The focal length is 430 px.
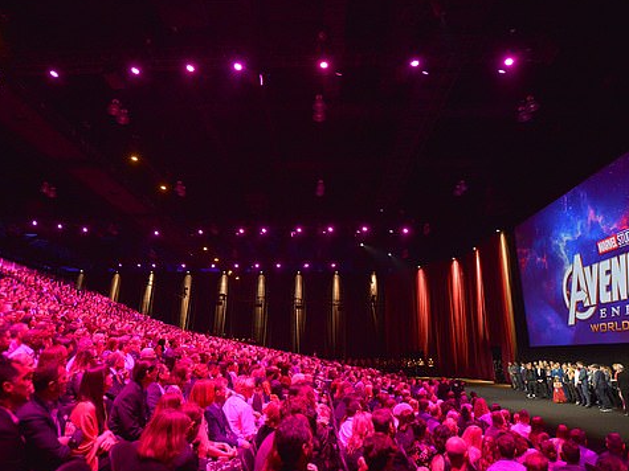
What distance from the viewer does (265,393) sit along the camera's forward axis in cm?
684

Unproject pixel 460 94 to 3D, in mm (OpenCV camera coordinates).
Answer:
(3369, -3270, 9975)

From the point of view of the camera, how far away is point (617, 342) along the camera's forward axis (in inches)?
368

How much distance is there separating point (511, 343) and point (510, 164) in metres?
6.37

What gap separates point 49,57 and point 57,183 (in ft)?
31.9

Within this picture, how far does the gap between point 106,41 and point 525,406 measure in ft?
40.6

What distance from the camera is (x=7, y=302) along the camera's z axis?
11.0 metres

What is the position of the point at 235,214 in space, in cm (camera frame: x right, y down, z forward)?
(-344, -90, 1873)

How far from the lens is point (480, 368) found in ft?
59.0

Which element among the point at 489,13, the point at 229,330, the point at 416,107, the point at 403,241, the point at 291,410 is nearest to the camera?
the point at 291,410

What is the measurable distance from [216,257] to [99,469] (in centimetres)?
2202

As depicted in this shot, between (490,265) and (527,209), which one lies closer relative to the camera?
(527,209)

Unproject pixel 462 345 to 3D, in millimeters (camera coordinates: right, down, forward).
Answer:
(6441, 4786, 19167)

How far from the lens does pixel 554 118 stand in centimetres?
1049

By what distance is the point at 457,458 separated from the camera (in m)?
3.20

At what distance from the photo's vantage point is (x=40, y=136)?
1187 centimetres

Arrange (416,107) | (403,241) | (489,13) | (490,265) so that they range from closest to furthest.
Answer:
(489,13), (416,107), (490,265), (403,241)

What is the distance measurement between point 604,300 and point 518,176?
14.5 feet

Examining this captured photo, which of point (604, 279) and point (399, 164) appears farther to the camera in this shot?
point (399, 164)

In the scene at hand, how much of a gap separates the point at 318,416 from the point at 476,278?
14.0 metres

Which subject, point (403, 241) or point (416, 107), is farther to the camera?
point (403, 241)

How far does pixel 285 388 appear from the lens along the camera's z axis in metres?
6.99

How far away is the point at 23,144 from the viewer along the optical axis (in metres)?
13.2
